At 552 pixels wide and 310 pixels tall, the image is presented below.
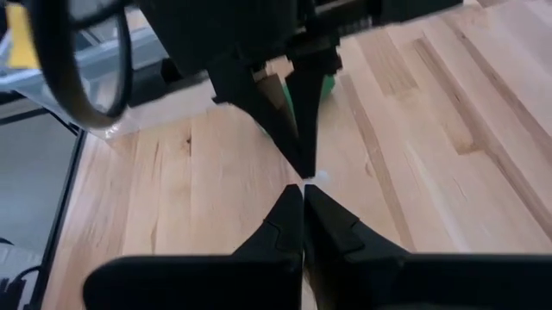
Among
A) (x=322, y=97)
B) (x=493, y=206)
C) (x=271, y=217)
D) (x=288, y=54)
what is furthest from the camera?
(x=322, y=97)

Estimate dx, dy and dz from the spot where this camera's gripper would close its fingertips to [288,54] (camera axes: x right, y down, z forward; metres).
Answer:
(-0.004, -0.072, 0.041)

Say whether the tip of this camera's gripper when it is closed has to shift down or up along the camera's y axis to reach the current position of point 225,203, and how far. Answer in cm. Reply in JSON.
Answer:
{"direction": "down", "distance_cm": 4.0}

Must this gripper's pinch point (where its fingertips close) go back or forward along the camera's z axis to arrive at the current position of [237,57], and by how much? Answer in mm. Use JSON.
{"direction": "forward", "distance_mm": 33}

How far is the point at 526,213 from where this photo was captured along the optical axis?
0.256 metres

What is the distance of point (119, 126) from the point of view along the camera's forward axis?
1.410ft

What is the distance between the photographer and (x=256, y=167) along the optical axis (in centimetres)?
34.7

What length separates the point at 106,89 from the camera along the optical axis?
345 mm

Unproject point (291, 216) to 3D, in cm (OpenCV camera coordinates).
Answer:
(0.4, 1.7, 7.7)

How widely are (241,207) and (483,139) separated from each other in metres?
0.275

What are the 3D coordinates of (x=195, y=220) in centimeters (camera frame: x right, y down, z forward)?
(-9.5, 7.8, 33.0)

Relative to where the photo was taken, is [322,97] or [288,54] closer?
[288,54]

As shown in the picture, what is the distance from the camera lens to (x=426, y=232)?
267 millimetres

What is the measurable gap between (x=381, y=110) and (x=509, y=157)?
13.7 cm

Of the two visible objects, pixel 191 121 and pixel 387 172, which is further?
pixel 191 121

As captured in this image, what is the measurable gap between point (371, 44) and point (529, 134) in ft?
0.725

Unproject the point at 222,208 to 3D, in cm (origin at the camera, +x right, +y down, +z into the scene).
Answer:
(-6.2, 6.4, 33.0)

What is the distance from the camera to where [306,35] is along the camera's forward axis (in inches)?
5.86

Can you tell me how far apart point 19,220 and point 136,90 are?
1.789 meters

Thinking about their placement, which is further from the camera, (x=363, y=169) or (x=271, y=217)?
(x=363, y=169)

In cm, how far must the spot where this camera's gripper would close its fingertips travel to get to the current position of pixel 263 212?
21.3

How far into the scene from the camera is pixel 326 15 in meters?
0.143

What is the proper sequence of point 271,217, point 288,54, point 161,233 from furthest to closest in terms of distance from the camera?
1. point 161,233
2. point 288,54
3. point 271,217

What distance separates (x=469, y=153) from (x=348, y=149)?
0.412 ft

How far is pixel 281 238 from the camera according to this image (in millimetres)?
65

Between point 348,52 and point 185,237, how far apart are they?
1.090 feet

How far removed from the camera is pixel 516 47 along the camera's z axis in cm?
34.7
